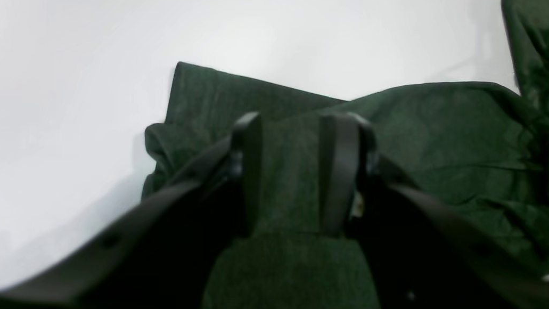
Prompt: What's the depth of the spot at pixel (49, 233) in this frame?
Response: That's 15.6 centimeters.

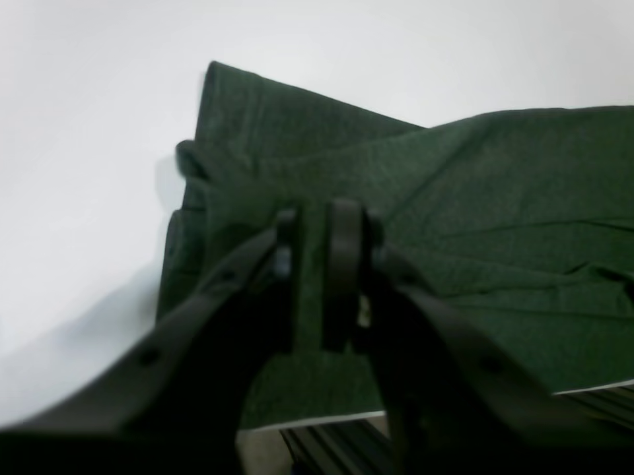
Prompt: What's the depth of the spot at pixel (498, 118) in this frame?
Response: That's 22.7 centimeters.

